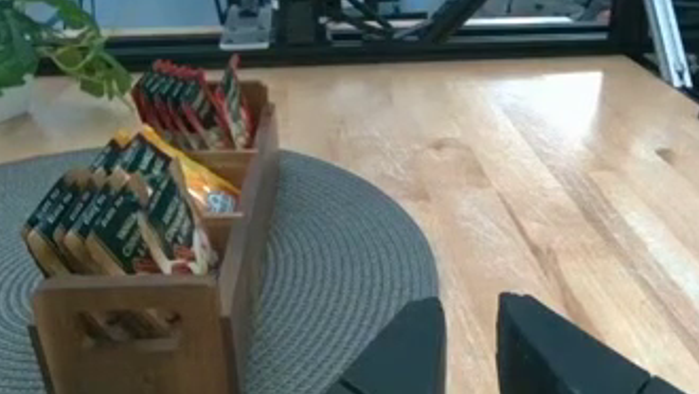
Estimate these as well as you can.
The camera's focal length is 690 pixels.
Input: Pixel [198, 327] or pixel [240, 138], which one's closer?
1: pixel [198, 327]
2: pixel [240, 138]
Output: 1
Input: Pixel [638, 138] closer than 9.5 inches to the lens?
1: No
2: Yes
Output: 1
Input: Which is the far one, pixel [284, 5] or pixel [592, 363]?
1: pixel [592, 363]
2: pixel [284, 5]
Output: 2
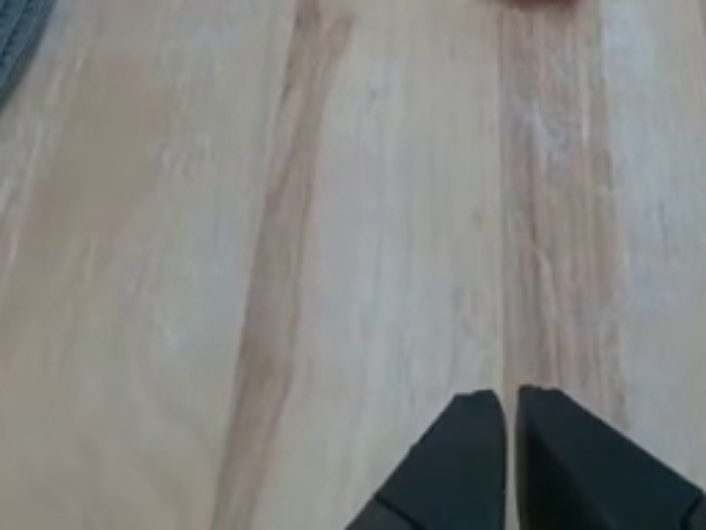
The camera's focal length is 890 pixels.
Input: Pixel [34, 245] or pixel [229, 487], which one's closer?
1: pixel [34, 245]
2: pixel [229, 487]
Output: 2
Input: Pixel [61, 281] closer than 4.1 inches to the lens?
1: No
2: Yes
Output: 1
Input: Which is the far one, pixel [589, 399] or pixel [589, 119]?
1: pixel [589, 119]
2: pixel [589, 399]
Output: 1
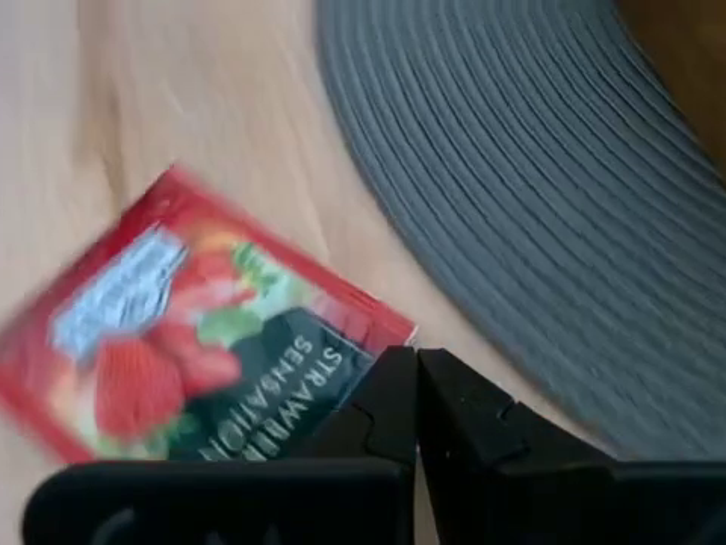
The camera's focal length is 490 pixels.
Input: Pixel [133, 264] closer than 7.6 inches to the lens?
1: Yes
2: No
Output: 1
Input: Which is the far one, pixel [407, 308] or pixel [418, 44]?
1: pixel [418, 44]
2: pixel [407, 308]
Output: 1
